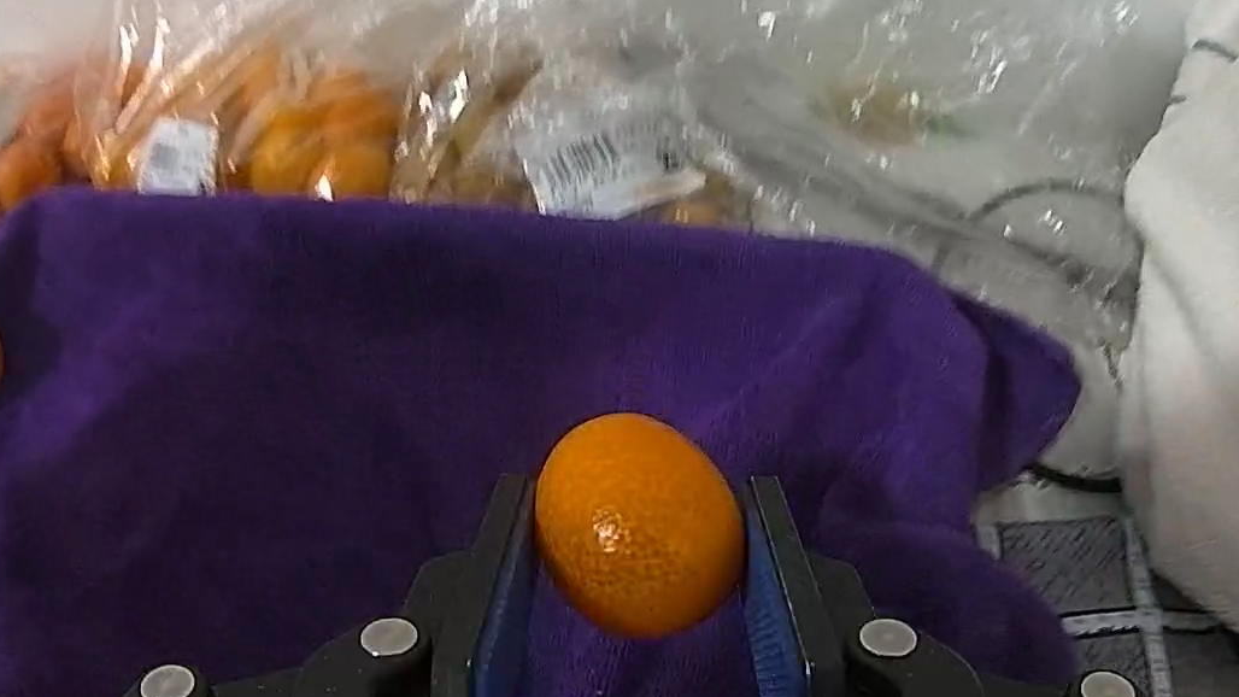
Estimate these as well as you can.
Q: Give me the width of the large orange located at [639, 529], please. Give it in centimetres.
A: 2.9 centimetres
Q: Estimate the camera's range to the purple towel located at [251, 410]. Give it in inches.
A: 7.8 inches
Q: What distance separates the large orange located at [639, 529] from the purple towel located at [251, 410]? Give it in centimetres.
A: 15.0 centimetres
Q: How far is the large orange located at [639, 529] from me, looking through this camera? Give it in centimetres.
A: 10.1 centimetres
